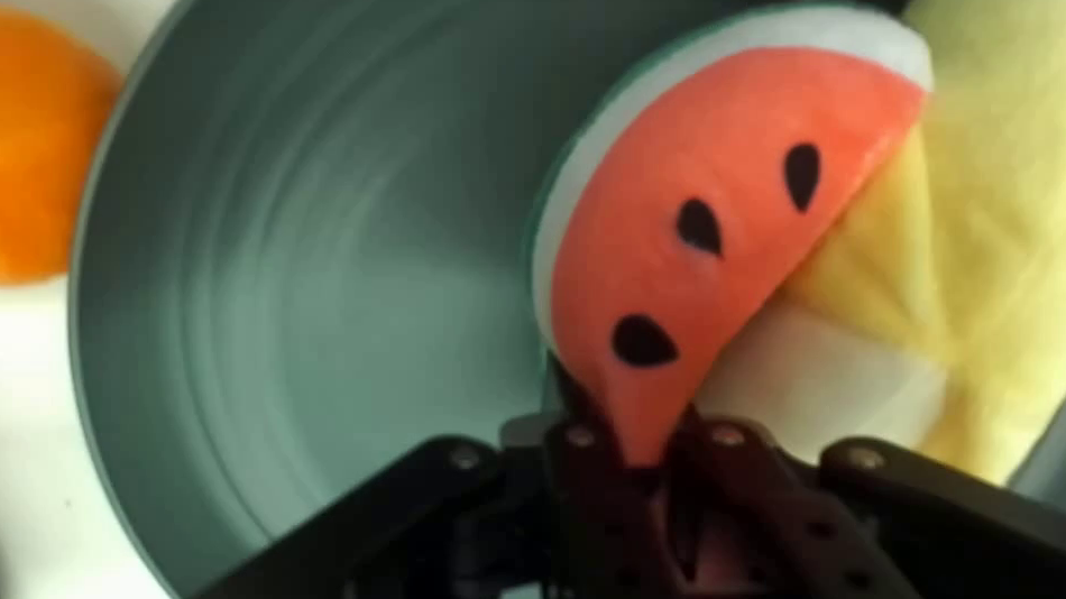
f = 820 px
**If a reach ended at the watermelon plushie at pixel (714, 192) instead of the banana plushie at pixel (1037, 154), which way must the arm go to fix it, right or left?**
right

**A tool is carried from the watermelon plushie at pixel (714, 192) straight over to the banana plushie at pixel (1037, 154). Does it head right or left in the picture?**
right

